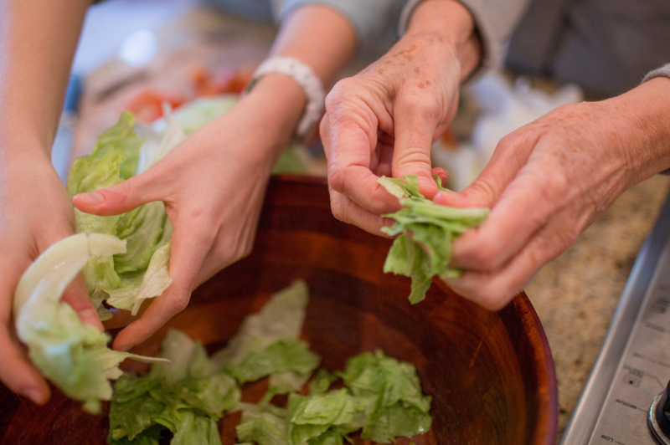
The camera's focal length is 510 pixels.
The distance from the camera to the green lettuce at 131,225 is 28.7cm.
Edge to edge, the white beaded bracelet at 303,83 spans 5.4cm.
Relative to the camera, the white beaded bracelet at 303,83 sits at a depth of 35.6cm.
